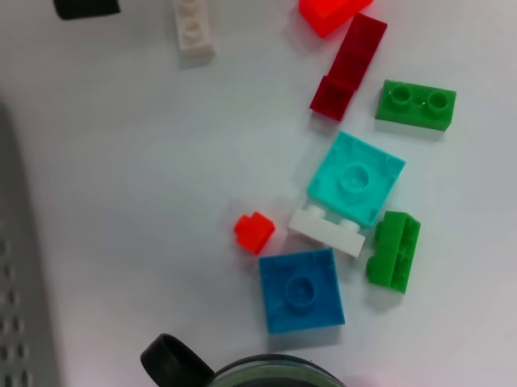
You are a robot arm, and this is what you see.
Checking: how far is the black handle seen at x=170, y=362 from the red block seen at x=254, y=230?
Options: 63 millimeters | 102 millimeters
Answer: 63 millimeters
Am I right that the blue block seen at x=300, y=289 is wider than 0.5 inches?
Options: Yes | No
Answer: Yes
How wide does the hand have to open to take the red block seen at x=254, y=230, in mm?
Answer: 15 millimeters
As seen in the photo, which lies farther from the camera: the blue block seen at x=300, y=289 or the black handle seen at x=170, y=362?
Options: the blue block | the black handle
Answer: the blue block
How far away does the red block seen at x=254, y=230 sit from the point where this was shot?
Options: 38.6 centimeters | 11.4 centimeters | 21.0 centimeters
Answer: 21.0 centimeters
